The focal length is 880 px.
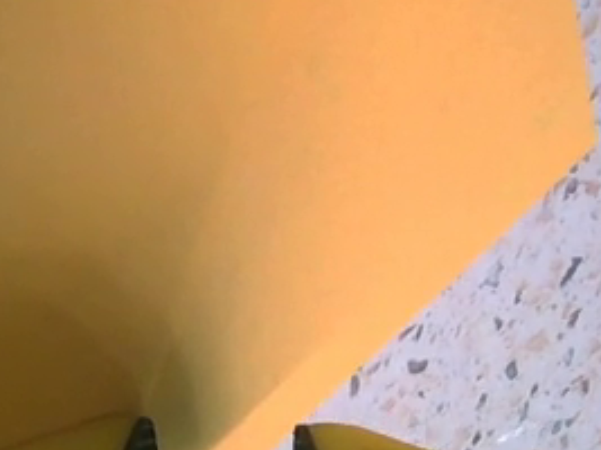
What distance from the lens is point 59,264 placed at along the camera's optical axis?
81 millimetres

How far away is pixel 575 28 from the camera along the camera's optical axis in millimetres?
123

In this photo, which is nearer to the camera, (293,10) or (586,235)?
(293,10)

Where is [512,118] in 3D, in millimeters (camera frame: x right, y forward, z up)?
(28, 119, 14)

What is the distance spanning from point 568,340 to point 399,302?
4.4 centimetres

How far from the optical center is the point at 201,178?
0.291 feet

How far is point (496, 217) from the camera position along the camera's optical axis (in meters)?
0.124

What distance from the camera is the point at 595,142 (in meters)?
0.135

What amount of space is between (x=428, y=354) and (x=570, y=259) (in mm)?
32

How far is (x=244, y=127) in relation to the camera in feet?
0.296

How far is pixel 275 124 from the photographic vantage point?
93 millimetres

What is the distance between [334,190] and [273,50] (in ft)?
0.064

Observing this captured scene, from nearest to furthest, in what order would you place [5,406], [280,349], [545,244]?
[5,406], [280,349], [545,244]

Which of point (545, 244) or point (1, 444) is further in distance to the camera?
point (545, 244)

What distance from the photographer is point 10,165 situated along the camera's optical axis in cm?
7.4

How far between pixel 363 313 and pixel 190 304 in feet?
0.089

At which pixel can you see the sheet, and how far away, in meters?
(118, 57), 0.078 meters

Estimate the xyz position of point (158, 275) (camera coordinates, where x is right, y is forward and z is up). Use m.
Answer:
(-0.014, 0.089, -0.005)
